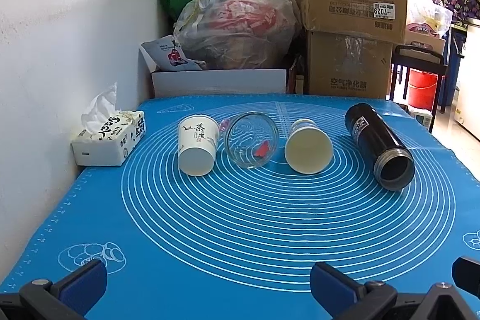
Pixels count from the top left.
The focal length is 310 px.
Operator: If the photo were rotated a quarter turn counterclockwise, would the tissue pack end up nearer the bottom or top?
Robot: bottom
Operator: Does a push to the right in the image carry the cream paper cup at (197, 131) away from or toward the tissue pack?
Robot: away from
